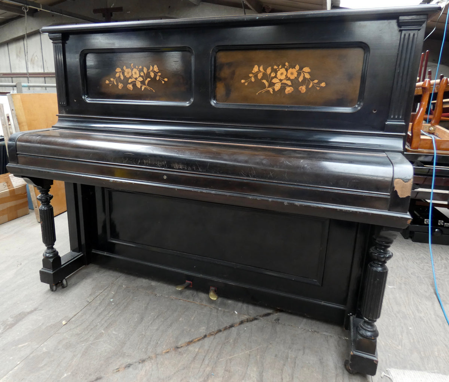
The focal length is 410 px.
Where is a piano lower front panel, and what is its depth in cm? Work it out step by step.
Location: (235, 249)
Endpoints: (98, 222), (358, 274)
Size in pixels = √((358 - 98)² + (274 - 222)²) = 265 px
Actual size ≈ 117.8 cm
Depth = focal length · actual size / size in pixels = 410 · 117.8 / 265 = 182.3 cm
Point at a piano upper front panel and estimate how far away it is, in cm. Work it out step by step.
Location: (248, 40)
Endpoints: (67, 78), (393, 72)
Size in pixels = √((393 - 67)² + (78 - 72)²) = 326 px
Actual size ≈ 123.1 cm
Depth = focal length · actual size / size in pixels = 410 · 123.1 / 326 = 154.8 cm
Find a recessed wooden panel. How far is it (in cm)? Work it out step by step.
Location: (221, 233)
Endpoints: (110, 213), (323, 253)
Size in pixels = √((323 - 110)² + (253 - 213)²) = 217 px
Actual size ≈ 96.2 cm
Depth = focal length · actual size / size in pixels = 410 · 96.2 / 217 = 181.8 cm
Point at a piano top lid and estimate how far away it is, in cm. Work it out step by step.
Location: (247, 20)
Endpoints: (40, 31), (439, 9)
Size in pixels = √((439 - 40)² + (31 - 9)²) = 400 px
Actual size ≈ 145.0 cm
Depth = focal length · actual size / size in pixels = 410 · 145.0 / 400 = 148.6 cm
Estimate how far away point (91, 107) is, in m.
1.827
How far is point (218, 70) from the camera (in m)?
1.606
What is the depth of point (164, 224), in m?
1.911
